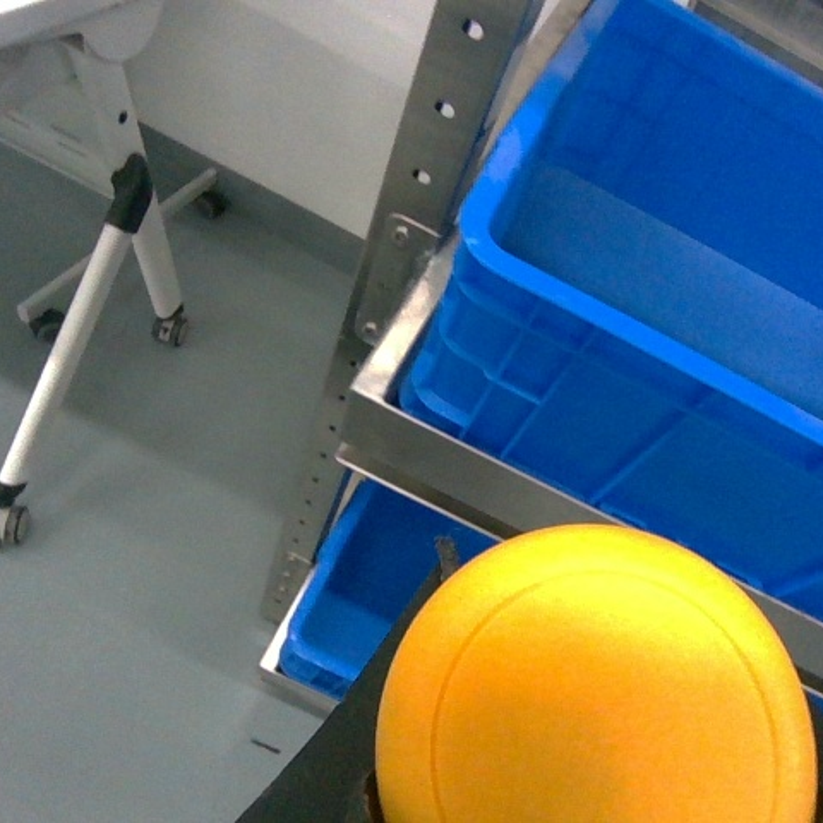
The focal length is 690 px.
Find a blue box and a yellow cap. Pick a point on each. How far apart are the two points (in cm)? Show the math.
Blue box: at (732, 316), depth ~ 57.8 cm
Yellow cap: at (588, 676), depth ~ 6.2 cm
Gap across the image ~ 23.2 cm
Depth gap = 57.8 - 6.2 = 51.6 cm
Distance = sqrt(gap across the image**2 + depth gap**2) = sqrt(23.2**2 + 51.6**2) = 56.6 cm
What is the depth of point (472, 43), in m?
0.387
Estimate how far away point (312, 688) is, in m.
0.817
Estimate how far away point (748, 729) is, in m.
0.061
